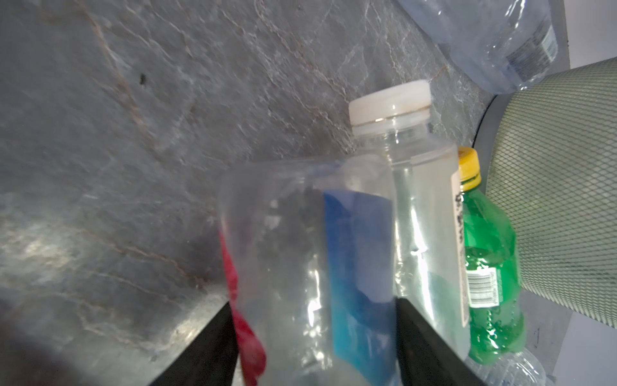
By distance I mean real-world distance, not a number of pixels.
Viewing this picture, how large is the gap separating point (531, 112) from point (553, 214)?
86 mm

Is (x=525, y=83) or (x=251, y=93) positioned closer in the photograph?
(x=251, y=93)

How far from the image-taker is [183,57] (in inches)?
3.65

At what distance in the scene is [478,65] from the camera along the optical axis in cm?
16.2

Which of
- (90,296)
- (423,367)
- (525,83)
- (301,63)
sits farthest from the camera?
(525,83)

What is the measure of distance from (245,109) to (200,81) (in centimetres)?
2.1

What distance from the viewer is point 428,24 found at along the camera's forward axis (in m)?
0.145

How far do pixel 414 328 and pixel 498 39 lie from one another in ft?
0.573

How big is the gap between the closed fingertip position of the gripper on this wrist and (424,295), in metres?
0.059

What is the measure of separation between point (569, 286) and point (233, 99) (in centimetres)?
27.7

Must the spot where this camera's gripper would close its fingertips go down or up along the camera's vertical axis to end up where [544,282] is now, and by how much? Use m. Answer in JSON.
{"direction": "down", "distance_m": 0.024}

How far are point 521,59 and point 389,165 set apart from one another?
0.141 m

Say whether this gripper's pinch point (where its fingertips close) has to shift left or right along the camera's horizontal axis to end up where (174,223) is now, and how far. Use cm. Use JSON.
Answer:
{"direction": "left", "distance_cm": 6.1}

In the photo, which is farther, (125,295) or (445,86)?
(445,86)

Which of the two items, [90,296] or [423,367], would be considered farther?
[90,296]

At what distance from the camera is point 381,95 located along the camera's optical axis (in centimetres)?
10.4

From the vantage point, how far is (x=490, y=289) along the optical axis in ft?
0.455

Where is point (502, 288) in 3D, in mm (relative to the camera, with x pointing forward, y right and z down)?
(139, 122, 59)

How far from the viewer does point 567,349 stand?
535mm

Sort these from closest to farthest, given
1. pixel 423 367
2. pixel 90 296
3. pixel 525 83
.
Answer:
pixel 423 367 → pixel 90 296 → pixel 525 83

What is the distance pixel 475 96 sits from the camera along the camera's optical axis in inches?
8.29

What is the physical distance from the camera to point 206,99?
9.8 centimetres

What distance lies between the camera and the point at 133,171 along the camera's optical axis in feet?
0.291

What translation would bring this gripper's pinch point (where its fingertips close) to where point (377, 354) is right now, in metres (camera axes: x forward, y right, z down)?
(-0.019, 0.023, 0.002)

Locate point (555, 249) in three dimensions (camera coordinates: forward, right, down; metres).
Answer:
(0.170, 0.191, 0.043)

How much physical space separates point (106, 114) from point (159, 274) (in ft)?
0.212

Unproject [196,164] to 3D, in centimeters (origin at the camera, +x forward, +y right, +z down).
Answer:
(9.9, -5.3, -1.1)
